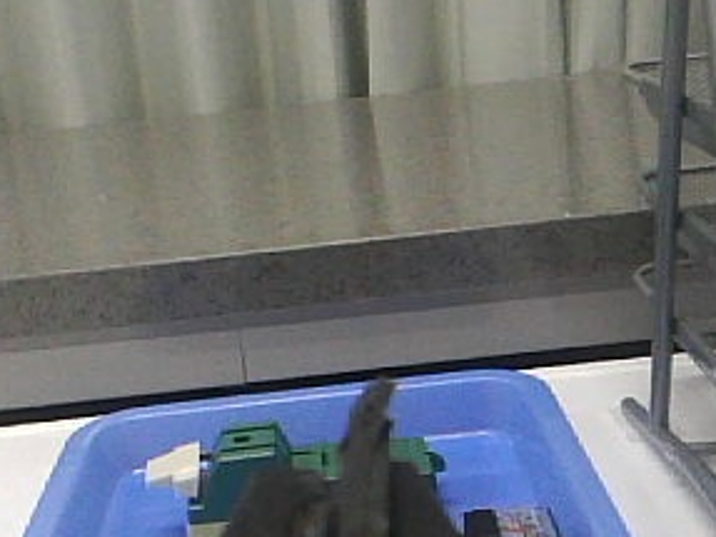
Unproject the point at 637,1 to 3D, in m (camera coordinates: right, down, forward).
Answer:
(0.300, -0.287, 1.326)

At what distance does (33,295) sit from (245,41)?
658 mm

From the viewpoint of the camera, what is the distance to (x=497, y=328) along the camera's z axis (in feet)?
2.517

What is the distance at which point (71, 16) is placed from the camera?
129.5 cm

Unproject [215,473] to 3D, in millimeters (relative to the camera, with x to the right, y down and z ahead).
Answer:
(-66, 95, 569)

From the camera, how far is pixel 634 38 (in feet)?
4.389

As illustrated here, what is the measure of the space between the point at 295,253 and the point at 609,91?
0.559 meters

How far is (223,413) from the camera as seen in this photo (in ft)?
2.227

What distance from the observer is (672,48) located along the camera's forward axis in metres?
0.532

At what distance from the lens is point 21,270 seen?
758 mm

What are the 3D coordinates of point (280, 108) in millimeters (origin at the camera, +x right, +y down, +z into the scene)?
(-84, -173, 1322)

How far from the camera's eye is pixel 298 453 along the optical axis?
605 millimetres

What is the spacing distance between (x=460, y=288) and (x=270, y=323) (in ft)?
0.393

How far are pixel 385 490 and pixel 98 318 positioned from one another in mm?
665

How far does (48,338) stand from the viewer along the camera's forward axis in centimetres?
75.7

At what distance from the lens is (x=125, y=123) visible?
1.318m

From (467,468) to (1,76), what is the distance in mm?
901
